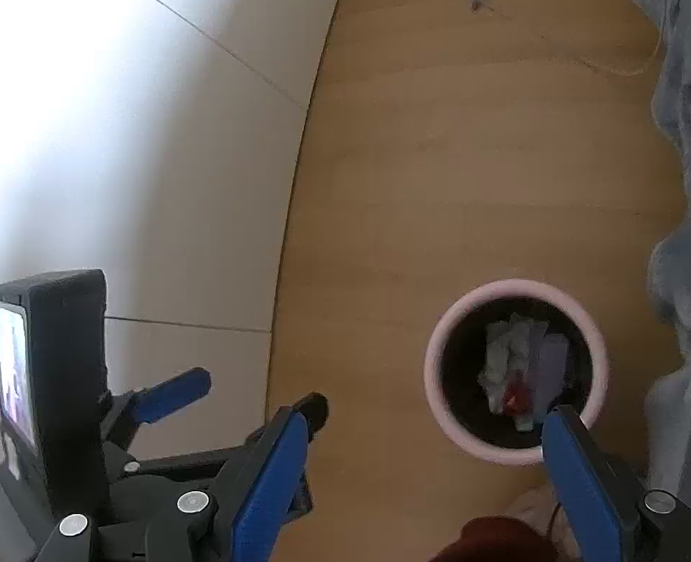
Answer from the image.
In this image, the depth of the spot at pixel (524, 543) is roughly 424 millimetres.
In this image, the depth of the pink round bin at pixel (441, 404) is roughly 411 millimetres.
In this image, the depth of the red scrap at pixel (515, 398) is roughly 506 millimetres.
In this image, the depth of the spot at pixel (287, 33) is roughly 757 millimetres.
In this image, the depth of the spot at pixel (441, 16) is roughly 750 millimetres.
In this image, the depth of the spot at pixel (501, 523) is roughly 474 millimetres.
